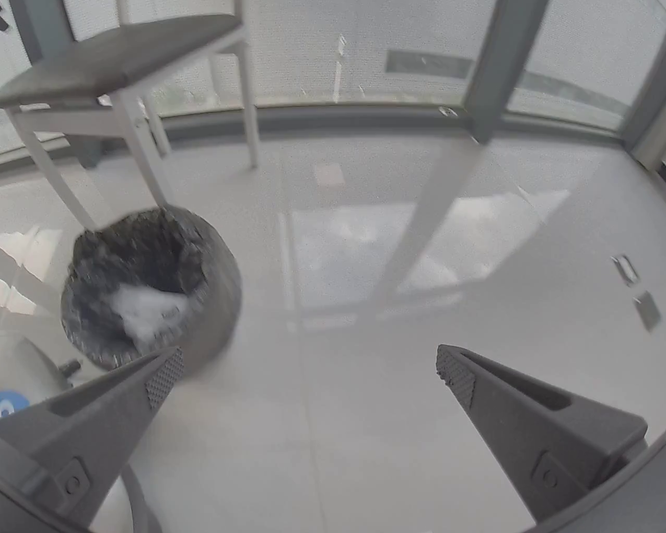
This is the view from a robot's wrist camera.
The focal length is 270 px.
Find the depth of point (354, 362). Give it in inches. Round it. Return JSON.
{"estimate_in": 18}
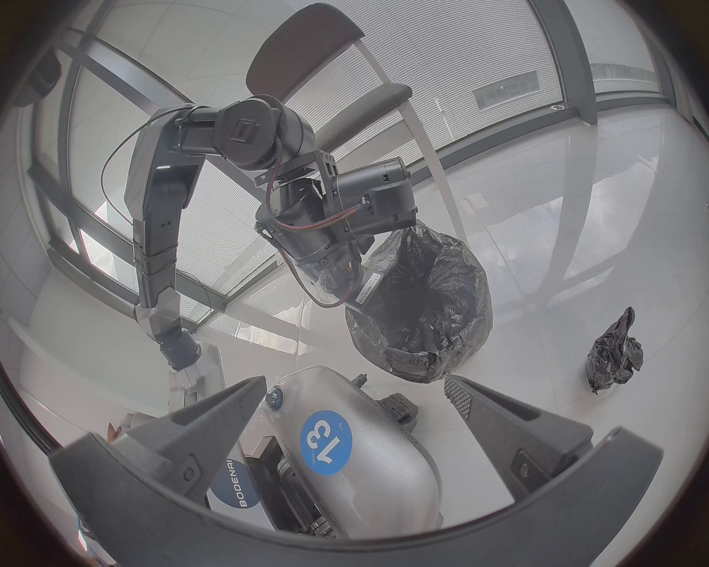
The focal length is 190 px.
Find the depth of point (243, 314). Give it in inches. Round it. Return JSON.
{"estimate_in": 50}
